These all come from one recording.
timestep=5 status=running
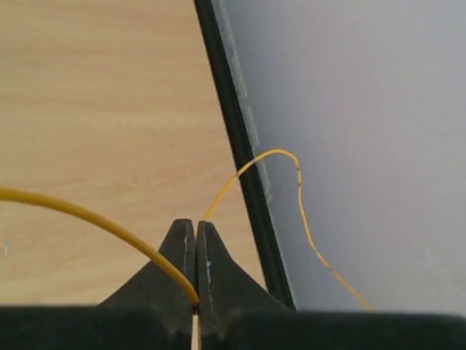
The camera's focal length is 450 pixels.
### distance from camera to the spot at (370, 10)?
about 16.6 inches

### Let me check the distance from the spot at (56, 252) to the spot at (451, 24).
about 14.3 inches

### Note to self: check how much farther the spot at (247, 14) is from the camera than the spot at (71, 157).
about 6.9 inches

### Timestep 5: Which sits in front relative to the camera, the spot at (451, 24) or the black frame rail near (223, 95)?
the spot at (451, 24)

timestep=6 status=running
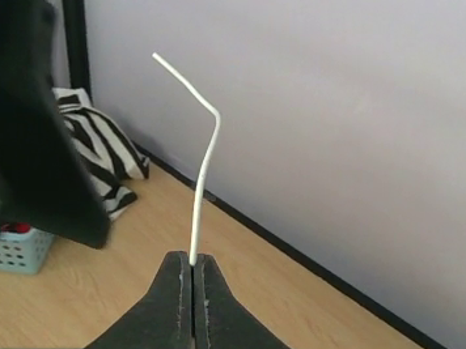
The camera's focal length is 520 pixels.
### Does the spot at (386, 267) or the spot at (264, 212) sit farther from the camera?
the spot at (264, 212)

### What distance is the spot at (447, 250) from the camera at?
about 23.4 inches

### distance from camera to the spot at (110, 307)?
about 24.6 inches

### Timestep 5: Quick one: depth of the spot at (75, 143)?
about 14.8 inches

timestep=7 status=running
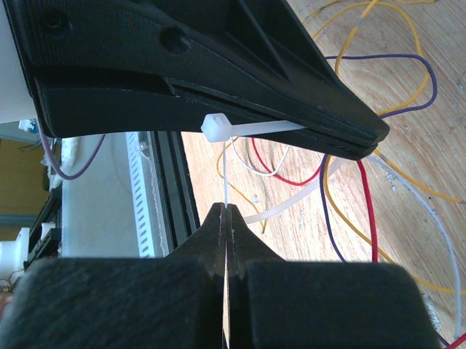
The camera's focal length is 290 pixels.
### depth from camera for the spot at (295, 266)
about 1.3 inches

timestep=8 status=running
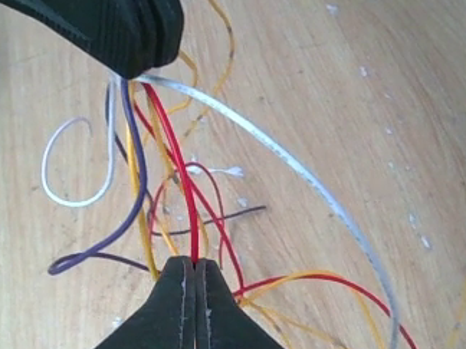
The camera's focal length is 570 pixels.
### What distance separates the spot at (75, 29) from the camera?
about 4.9 inches

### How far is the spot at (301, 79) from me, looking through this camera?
about 15.8 inches

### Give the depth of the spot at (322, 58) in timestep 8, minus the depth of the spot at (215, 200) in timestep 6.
-17.3 inches

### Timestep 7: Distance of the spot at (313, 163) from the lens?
about 8.5 inches

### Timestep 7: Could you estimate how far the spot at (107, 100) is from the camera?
about 3.9 inches

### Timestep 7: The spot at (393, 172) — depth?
about 6.8 inches

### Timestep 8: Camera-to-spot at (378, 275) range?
about 12.3 inches

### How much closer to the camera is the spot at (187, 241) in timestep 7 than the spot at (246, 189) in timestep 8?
10.6 inches

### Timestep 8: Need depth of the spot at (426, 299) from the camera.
about 11.8 inches

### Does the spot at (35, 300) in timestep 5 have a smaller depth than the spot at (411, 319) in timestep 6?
yes

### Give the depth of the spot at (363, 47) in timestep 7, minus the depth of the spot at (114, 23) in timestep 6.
-26.3 inches

